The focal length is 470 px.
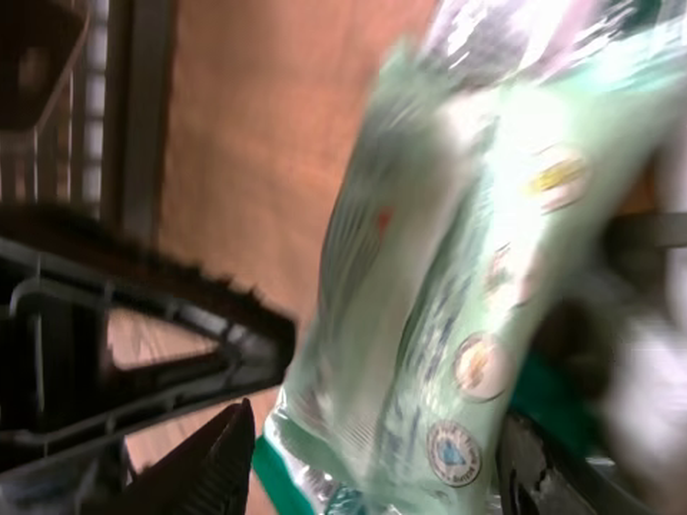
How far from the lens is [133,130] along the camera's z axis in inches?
15.78

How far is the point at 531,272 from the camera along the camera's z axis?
0.08 m

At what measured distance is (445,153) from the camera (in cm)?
10.0

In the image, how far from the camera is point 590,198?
81mm

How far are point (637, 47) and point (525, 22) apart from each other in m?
0.03

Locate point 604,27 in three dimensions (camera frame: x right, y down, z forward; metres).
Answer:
(0.056, -0.049, 0.095)

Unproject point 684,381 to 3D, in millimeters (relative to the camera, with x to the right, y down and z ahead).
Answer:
(63, 23, 81)

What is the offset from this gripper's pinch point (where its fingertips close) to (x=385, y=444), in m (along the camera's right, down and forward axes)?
(0.004, 0.011, 0.018)

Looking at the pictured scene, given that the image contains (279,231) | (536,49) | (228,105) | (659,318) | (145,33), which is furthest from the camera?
(145,33)

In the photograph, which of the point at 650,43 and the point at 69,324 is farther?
the point at 69,324

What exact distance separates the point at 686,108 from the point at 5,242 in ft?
0.47

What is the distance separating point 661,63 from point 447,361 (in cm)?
7.1

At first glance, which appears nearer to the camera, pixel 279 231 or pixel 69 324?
pixel 69 324

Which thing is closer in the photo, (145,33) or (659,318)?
(659,318)

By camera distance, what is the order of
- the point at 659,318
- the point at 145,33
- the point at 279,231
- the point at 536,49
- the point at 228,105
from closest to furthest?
1. the point at 659,318
2. the point at 536,49
3. the point at 279,231
4. the point at 228,105
5. the point at 145,33

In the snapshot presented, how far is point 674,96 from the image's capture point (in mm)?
82

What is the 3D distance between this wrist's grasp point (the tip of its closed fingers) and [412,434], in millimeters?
15

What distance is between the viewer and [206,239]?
1.083 feet

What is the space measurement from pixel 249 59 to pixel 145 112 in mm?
173

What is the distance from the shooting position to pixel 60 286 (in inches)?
4.45

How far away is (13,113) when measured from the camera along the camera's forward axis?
0.14 metres

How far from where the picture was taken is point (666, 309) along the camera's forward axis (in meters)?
0.09

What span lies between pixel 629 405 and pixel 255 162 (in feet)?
0.72

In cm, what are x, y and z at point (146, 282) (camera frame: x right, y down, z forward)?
(-5.0, 0.6, 12.1)

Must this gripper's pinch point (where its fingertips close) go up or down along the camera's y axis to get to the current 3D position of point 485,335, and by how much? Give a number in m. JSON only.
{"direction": "up", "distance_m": 0.019}

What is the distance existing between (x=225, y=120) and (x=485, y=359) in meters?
0.26

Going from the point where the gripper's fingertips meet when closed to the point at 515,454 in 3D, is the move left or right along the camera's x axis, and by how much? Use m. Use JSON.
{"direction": "right", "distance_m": 0.024}
